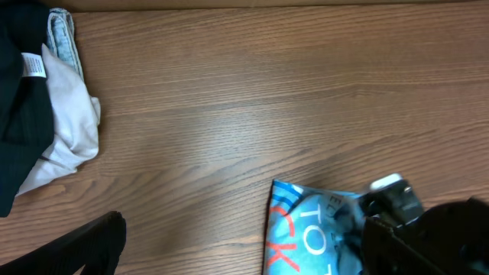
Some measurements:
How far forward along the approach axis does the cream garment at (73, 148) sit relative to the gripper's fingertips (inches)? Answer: 7.2 in.
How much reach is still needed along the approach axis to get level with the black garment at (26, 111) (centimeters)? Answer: 17.9 cm.
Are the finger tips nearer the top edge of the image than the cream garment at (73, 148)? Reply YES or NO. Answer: NO.
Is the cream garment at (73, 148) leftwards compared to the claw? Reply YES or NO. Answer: YES.
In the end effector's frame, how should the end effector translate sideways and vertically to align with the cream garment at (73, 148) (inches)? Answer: Left 7.9 in and down 2.6 in.
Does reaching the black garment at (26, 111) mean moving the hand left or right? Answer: Left.
